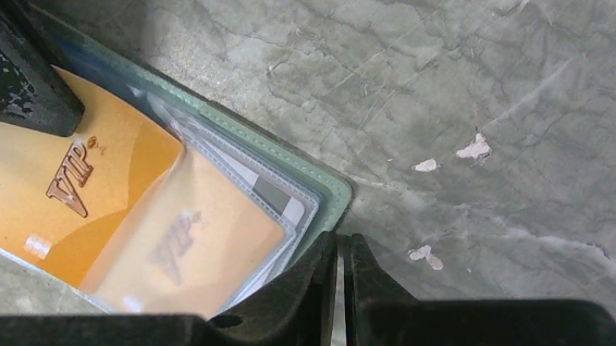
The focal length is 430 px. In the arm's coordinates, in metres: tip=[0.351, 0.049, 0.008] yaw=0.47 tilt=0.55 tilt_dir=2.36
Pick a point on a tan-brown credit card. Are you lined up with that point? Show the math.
Tan-brown credit card: at (69, 188)
Going straight down, the gripper lands at: (348, 234)
Offset right in the picture ~ -0.096 m
Offset up in the picture ~ 0.016 m
Picture right, in the arm's axes = (cos(yaw), sin(yaw)) = (cos(0.47), sin(0.47)) = (0.892, 0.453)
Picture up, in the arm's axes = (-sin(yaw), cos(yaw)) = (-0.453, 0.892)
Move = offset right * picture right + offset up * picture up = -0.096 * (0.892, 0.453) + 0.016 * (-0.453, 0.892) = (-0.093, -0.029) m
Target = tip + move = (0.351, 0.049) + (-0.093, -0.029) = (0.258, 0.020) m
Length of the move = sqrt((-0.093)**2 + (-0.029)**2) = 0.097 m
Lined up (within 0.02 m)? 0.097 >= 0.02, so no
